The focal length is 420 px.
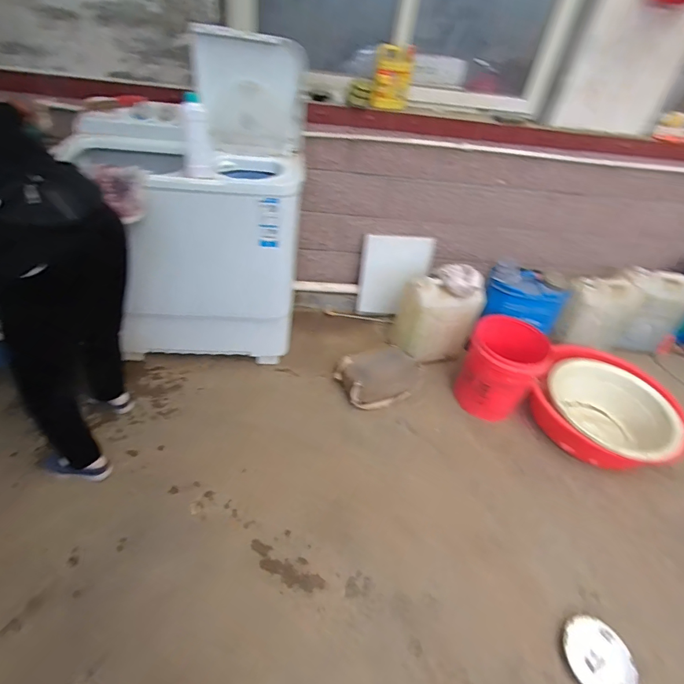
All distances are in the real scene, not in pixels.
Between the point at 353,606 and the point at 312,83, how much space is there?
1896mm

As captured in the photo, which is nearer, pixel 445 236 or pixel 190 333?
pixel 190 333

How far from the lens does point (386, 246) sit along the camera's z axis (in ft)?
7.162

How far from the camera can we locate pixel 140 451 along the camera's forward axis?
5.254ft

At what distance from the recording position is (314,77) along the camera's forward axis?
64.75 inches

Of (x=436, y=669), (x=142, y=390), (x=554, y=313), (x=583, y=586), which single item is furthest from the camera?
(x=554, y=313)

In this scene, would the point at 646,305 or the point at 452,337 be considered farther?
the point at 646,305

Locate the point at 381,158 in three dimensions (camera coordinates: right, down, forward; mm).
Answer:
(181, -863, 1920)

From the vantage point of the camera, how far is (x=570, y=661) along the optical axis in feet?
4.051

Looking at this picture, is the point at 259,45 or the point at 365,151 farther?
the point at 365,151

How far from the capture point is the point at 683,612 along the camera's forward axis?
1.378 meters

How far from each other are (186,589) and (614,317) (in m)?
2.081

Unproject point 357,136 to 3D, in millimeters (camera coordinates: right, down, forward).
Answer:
(69, -923, 1823)

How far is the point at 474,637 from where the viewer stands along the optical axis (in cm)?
127.9

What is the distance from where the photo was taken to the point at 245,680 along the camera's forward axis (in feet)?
3.788

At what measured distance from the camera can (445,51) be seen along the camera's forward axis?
71.97 inches

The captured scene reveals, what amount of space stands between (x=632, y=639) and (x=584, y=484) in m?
0.548

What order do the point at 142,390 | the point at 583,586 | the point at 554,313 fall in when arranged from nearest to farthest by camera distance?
the point at 583,586, the point at 142,390, the point at 554,313

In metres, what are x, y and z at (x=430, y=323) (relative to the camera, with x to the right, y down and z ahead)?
(0.385, -0.085, 1.834)

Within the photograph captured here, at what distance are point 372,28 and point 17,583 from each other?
254.8cm

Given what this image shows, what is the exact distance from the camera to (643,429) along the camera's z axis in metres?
1.847

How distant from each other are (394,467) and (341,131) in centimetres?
144.1

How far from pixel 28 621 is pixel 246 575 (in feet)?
1.920
